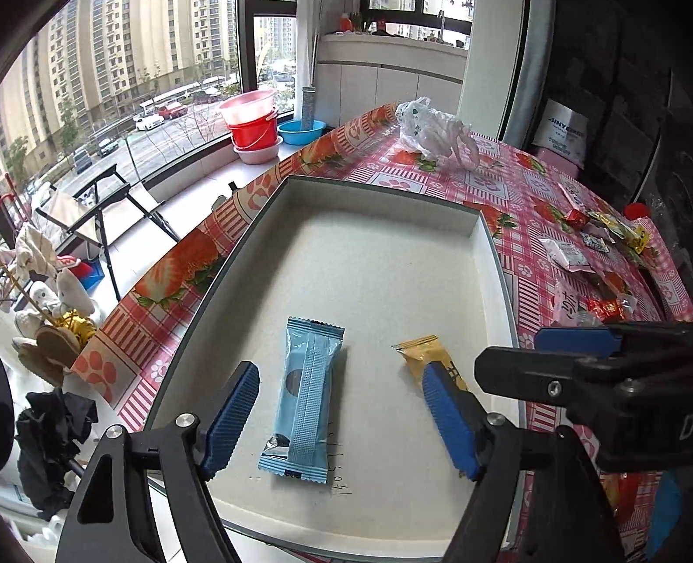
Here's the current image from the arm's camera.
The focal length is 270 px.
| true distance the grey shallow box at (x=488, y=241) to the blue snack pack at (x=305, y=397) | 19.9 centimetres |
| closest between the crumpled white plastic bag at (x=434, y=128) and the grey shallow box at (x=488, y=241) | the grey shallow box |
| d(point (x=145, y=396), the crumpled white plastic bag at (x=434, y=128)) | 47.4 centimetres |
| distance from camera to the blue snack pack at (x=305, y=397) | 13.5 centimetres |
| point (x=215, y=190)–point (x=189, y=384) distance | 146.5 centimetres |
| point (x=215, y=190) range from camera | 132.3 centimetres |
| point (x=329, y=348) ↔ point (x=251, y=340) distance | 5.8 centimetres |
